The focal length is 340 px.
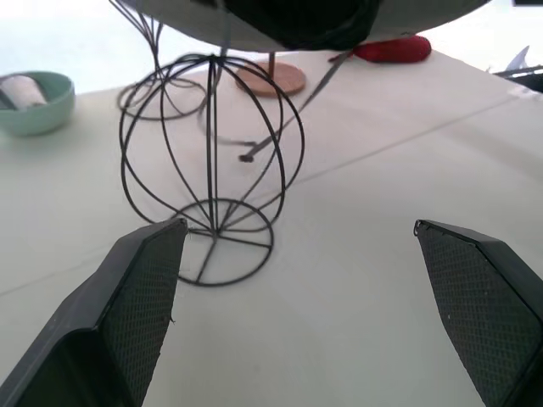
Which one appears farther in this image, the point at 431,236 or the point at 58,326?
the point at 431,236

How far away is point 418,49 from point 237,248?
650 mm

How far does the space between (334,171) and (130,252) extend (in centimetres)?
38.4

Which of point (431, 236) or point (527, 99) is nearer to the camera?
point (431, 236)

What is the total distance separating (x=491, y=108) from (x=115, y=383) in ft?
2.396

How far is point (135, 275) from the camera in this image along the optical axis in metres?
0.068

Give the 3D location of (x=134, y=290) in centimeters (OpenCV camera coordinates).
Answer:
(-2.7, 1.7, 6.7)

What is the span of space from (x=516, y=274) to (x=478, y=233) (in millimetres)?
18

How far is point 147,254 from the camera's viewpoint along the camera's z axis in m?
0.074

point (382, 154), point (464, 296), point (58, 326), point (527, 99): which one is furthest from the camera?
point (527, 99)

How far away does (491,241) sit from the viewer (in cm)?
7.6

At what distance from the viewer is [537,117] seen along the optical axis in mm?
594

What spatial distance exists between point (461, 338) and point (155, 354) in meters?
0.072

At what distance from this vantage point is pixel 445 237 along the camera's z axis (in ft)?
0.287

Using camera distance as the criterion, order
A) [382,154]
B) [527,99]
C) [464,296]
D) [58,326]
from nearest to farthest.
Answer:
[58,326] < [464,296] < [382,154] < [527,99]

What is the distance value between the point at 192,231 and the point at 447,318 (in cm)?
30.4

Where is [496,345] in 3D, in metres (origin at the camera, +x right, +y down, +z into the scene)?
(0.046, 0.028, 0.067)

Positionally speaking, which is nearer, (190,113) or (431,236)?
(431,236)

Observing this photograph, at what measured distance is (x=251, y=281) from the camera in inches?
12.53

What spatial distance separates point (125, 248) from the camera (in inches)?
2.90

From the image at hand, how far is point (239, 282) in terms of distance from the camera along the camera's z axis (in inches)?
12.50

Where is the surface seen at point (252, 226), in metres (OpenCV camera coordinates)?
(-0.020, 0.023, 0.370)

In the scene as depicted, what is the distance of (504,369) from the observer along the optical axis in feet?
0.211
